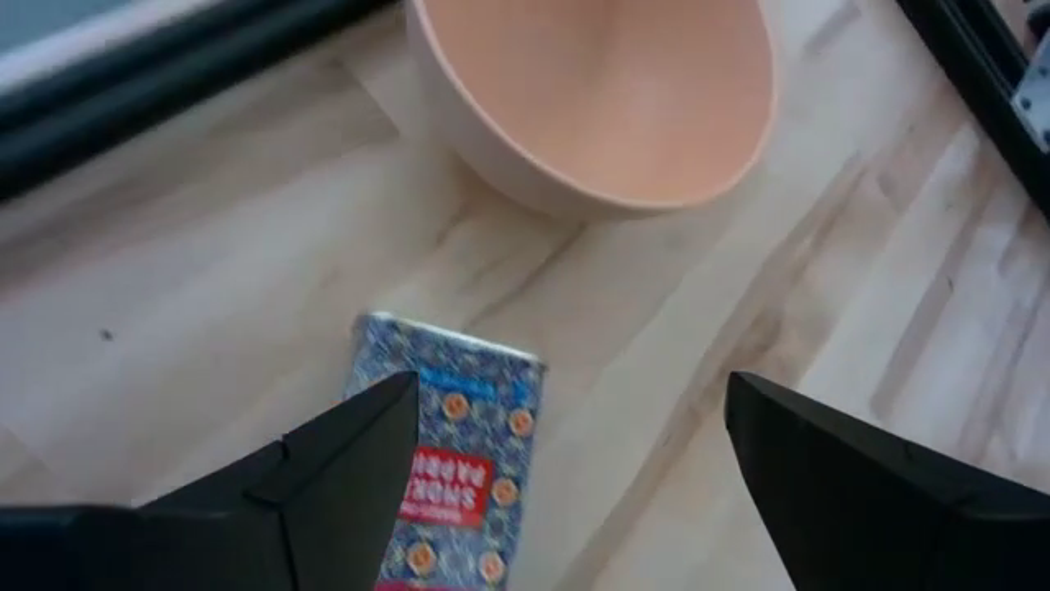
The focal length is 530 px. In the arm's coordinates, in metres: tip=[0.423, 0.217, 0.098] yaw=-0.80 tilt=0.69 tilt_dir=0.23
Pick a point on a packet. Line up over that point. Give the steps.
Packet: pixel (447, 476)
Going straight down, the gripper lands at: (482, 403)
Offset right in the picture ≈ -0.010 m
Offset up in the picture ≈ -0.021 m
Picture right, in the arm's axes = (cos(yaw), sin(yaw)) = (cos(-0.80), sin(-0.80)) = (0.697, -0.717)
Picture up, in the arm's axes = (-sin(yaw), cos(yaw)) = (0.717, 0.697)
Move = offset right · picture right + offset up · picture up = -0.010 · (0.697, -0.717) + (-0.021) · (0.717, 0.697) = (-0.022, -0.007) m
Goal = tip + move = (0.423, 0.217) + (-0.022, -0.007) = (0.401, 0.210) m
Distance to move = √((-0.022)² + (-0.007)²) = 0.023 m
Lined up already (within 0.02 m)? 0.023 ≥ 0.02, so no
